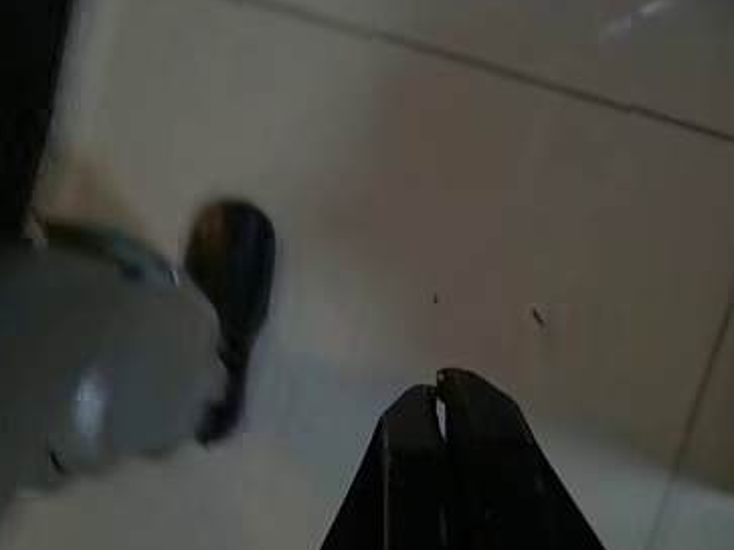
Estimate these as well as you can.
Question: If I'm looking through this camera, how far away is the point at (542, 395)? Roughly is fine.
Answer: Depth: 658 millimeters.

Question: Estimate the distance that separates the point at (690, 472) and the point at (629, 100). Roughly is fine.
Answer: Approximately 302 millimeters.

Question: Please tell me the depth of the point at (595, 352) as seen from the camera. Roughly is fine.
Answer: It's about 653 millimeters away.

